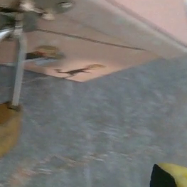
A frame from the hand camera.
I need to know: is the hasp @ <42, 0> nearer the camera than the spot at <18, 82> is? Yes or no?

Yes

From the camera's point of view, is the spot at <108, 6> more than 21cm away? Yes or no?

No

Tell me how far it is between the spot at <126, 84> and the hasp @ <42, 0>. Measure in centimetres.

20.0

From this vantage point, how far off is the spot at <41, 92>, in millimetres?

189

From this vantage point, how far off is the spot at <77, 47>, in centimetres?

14.9

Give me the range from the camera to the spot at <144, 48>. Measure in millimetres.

159

